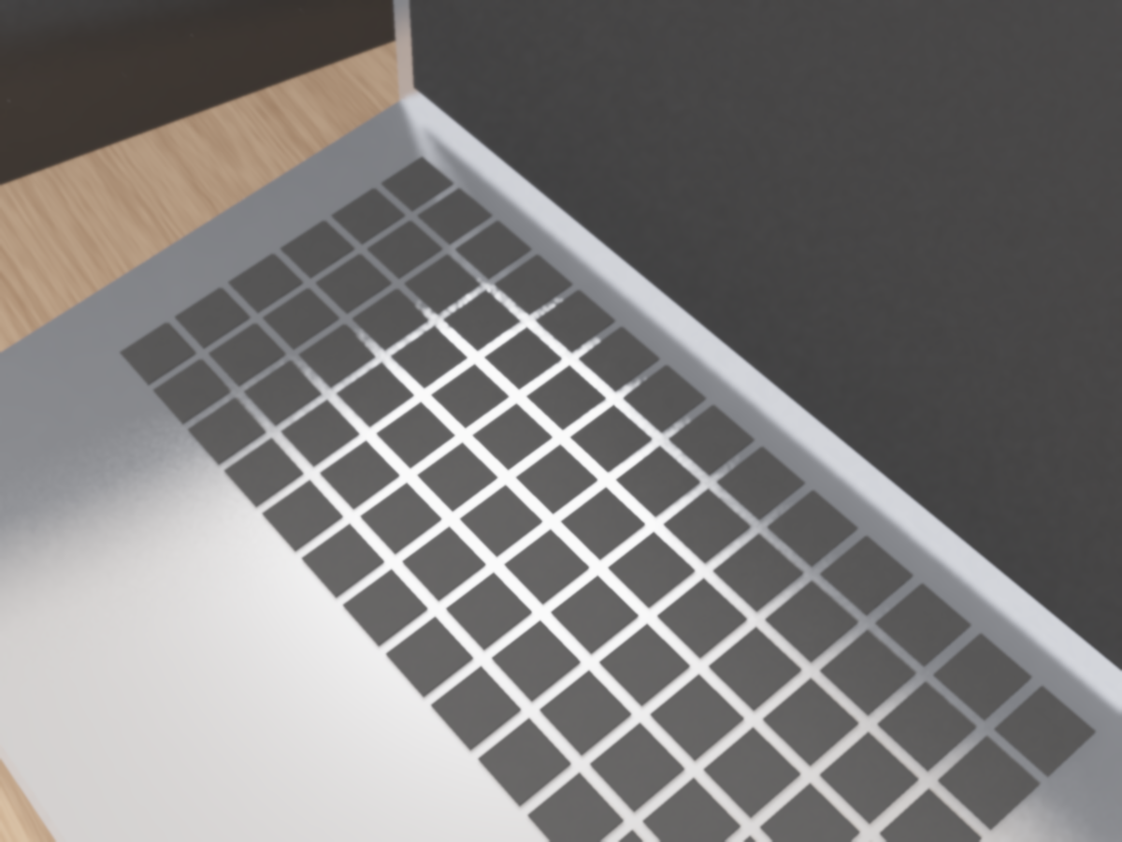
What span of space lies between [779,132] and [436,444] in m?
0.128

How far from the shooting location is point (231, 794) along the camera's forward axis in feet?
1.293

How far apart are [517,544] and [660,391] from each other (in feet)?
0.198

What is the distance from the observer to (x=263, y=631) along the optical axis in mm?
420

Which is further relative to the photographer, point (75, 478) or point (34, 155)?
point (34, 155)

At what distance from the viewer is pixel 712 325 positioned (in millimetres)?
448

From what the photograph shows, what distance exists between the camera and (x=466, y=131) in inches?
19.96

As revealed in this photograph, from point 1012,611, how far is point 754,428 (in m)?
0.083

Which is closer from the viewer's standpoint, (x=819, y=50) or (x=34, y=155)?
(x=819, y=50)

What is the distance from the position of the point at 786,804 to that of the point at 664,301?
0.492ft

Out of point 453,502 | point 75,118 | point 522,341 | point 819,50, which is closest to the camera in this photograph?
point 819,50

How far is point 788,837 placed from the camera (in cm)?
37.3

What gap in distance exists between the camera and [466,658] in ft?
1.339

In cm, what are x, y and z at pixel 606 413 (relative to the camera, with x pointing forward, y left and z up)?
(44.7, -1.2, 0.2)

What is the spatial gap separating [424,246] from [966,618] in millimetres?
194

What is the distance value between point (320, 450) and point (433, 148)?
4.61 inches

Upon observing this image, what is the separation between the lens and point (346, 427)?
454 millimetres

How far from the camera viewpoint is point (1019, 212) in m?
0.337

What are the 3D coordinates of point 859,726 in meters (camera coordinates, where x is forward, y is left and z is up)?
(0.388, -0.070, -0.072)

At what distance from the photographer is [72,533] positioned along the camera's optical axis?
1.455 ft

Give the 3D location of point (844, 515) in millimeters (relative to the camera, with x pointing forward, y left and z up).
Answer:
(422, -73, -24)

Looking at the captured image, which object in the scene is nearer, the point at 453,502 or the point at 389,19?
the point at 453,502

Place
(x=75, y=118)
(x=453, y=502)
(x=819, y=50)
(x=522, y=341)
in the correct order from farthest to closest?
(x=75, y=118) → (x=522, y=341) → (x=453, y=502) → (x=819, y=50)
